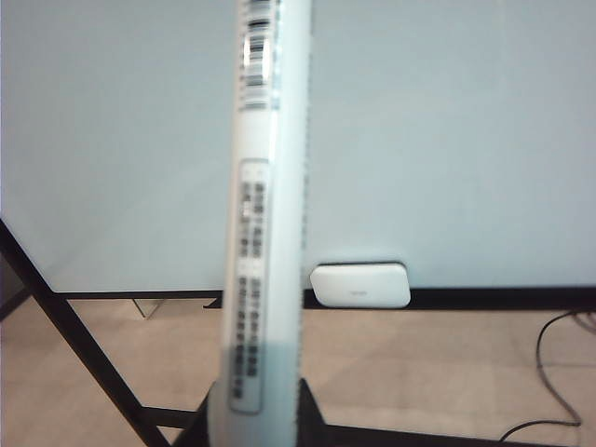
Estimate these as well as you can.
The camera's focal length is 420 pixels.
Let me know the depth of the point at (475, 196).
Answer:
467 mm.
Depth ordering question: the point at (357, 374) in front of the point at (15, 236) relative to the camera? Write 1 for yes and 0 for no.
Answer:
0
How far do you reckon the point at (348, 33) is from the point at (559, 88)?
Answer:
200 mm.
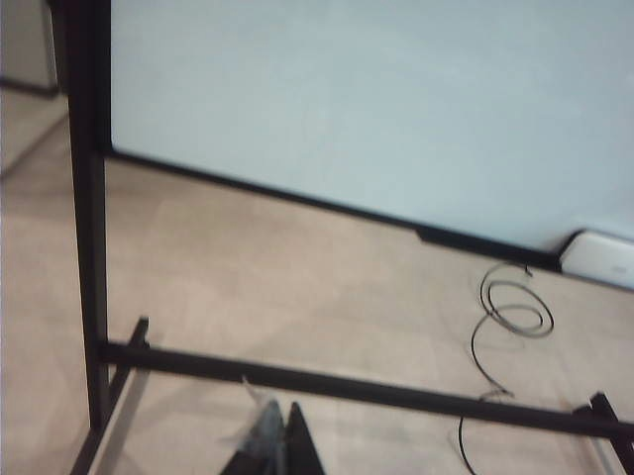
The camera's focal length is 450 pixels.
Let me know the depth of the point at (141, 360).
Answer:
752 mm.
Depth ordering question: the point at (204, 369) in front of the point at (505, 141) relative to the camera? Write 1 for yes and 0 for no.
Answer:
0
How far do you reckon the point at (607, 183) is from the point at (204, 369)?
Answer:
658 mm.
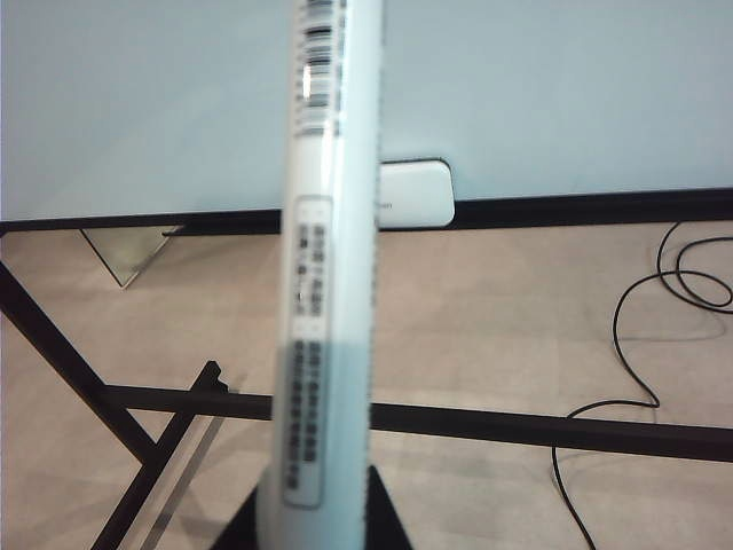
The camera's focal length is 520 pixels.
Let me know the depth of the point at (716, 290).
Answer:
1196 mm.
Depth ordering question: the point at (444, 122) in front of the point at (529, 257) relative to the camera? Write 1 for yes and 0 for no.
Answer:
1
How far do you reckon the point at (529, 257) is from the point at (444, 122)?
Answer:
1078 mm.
